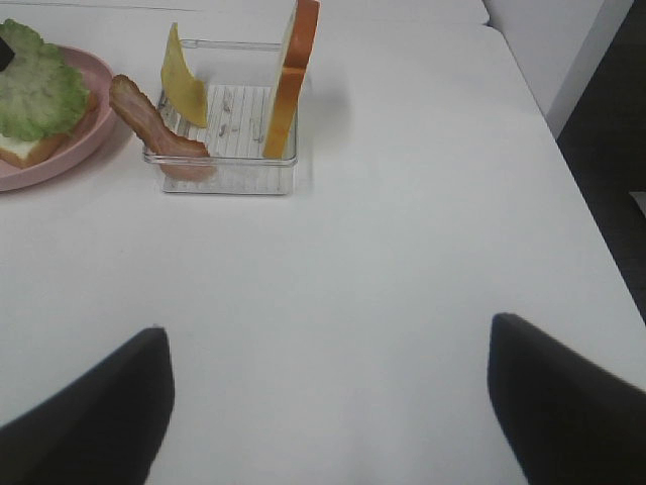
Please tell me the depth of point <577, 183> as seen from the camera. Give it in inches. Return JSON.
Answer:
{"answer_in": 20.2}
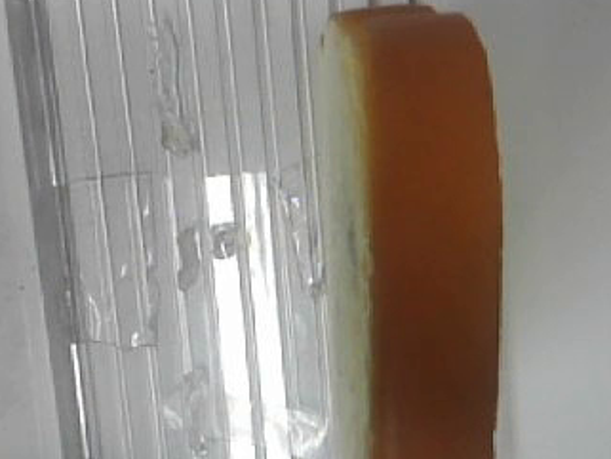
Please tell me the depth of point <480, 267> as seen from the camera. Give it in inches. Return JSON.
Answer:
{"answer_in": 5.2}
